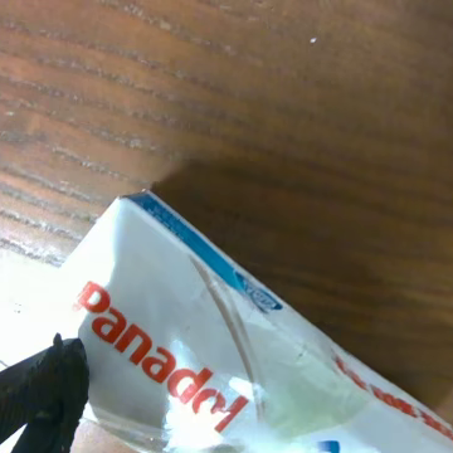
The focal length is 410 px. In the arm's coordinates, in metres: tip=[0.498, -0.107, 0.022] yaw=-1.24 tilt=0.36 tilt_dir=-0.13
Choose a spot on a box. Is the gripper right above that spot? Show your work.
Box: pixel (254, 359)
Where the gripper would land: (286, 374)
Error right in the picture ≈ -0.007 m
Error up in the picture ≈ 0.004 m
Picture right, in the arm's axes = (cos(yaw), sin(yaw)) = (cos(-1.24), sin(-1.24)) = (0.325, -0.946)
Picture up, in the arm's axes = (-sin(yaw), cos(yaw)) = (0.946, 0.325)
Move = error right × picture right + error up × picture up = -0.007 × (0.325, -0.946) + 0.004 × (0.946, 0.325) = (0.002, 0.008) m
Target = tip + move = (0.498, -0.107) + (0.002, 0.008) = (0.500, -0.099) m
Distance to move = √(0.002² + 0.008²) = 0.008 m
Lined up (within 0.02 m)? 0.008 < 0.02, so yes
